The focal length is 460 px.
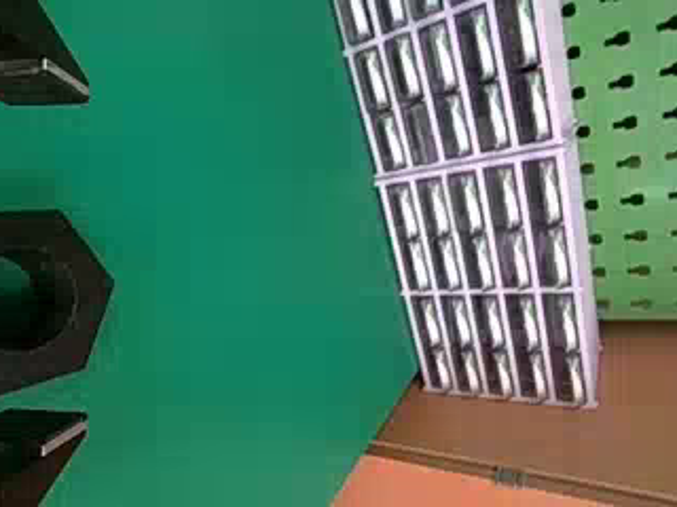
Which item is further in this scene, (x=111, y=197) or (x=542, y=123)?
(x=542, y=123)

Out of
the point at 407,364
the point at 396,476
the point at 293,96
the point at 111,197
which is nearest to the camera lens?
the point at 111,197

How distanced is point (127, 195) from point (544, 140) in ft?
1.390

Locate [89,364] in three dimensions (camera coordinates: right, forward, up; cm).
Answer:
(-15.6, 27.3, -7.0)

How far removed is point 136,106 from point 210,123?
0.071m

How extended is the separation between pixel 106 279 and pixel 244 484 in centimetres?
22.4

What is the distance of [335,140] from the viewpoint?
547 millimetres

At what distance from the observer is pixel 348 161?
565 millimetres

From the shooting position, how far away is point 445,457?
0.548 m

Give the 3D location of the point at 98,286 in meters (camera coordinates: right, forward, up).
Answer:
(-0.133, 0.243, -0.018)

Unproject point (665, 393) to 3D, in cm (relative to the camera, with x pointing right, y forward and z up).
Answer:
(38.9, 57.2, -16.9)

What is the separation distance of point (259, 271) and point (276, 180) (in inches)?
3.72

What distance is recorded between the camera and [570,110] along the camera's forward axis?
1.914ft

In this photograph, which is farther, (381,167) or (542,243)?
(381,167)

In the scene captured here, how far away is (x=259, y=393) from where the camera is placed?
1.310 feet

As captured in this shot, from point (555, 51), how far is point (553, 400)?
0.416 meters

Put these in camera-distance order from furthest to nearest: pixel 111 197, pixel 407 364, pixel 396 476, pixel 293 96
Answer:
pixel 407 364
pixel 396 476
pixel 293 96
pixel 111 197

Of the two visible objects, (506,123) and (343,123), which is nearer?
(506,123)

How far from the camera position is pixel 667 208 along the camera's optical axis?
0.605 meters

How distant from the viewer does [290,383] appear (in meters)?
0.436

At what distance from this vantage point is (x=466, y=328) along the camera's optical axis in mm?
624

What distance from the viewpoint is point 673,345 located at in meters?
0.649

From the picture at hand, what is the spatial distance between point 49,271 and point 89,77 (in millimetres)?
141
